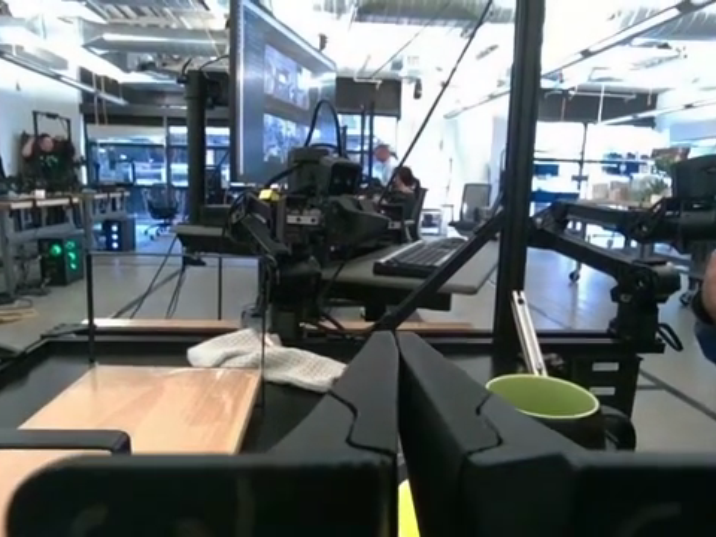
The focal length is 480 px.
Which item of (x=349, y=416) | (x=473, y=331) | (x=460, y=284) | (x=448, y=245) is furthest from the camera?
(x=448, y=245)

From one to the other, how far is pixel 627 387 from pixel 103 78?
623.5 centimetres

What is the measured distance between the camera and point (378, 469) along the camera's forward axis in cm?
3.6

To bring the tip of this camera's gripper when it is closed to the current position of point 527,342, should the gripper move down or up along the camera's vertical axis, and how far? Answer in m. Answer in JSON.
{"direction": "down", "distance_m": 0.098}

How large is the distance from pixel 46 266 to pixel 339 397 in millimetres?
5633

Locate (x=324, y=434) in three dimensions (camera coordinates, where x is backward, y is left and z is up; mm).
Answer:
(-62, 4, -21)

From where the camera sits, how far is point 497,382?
40.8cm

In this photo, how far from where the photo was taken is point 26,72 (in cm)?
519.2

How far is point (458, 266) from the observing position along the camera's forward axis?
0.84 metres

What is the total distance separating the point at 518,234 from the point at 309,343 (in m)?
0.39

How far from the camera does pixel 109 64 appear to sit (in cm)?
546.0

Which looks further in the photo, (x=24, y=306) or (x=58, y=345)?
(x=24, y=306)

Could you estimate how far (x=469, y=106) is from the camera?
5206mm

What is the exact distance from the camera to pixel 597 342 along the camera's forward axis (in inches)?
33.91

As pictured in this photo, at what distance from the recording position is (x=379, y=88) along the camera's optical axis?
538.4cm

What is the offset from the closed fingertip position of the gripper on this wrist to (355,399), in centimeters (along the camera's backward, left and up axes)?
(3.7, 0.9, 0.1)

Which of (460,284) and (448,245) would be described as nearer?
(460,284)

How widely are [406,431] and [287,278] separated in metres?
0.69

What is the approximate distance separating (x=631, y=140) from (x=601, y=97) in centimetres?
60.0

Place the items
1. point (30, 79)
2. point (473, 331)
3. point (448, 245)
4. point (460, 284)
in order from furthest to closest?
1. point (30, 79)
2. point (448, 245)
3. point (460, 284)
4. point (473, 331)

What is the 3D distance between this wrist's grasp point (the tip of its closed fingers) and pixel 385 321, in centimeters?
72.9

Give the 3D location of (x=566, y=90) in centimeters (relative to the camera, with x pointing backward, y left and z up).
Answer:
(-552.1, -237.1, 202.9)

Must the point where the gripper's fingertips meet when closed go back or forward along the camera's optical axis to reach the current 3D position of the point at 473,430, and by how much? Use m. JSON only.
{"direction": "back", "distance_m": 0.046}

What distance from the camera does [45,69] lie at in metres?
5.15

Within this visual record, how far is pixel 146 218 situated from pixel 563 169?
15.676 feet

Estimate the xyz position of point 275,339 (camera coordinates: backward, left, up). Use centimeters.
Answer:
(-76.1, 13.1, -11.2)

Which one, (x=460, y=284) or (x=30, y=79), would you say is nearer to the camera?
(x=460, y=284)
